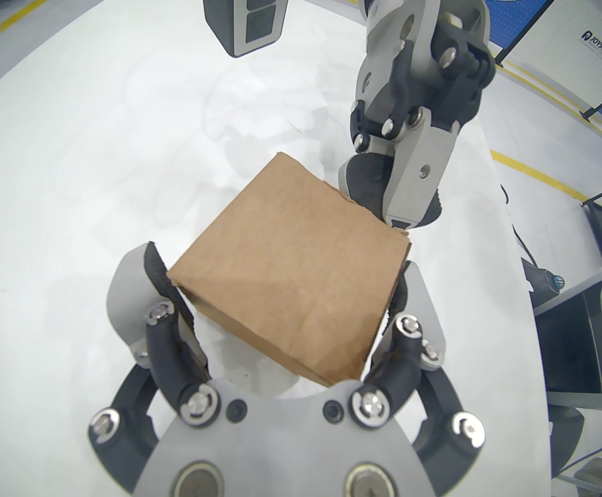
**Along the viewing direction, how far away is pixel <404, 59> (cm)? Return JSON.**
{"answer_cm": 9.0}

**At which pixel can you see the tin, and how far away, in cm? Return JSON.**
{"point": null, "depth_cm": null}

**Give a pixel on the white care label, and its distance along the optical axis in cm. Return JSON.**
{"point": null, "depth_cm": null}

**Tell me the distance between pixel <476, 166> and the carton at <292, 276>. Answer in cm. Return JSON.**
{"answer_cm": 36.3}

